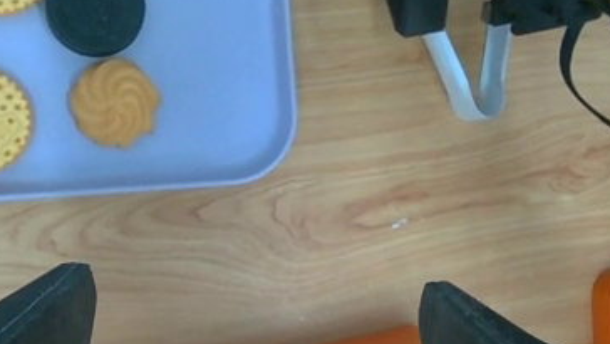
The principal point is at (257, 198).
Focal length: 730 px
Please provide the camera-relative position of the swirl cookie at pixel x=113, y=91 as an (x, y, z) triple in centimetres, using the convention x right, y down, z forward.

(-6.8, -5.1, 34.2)

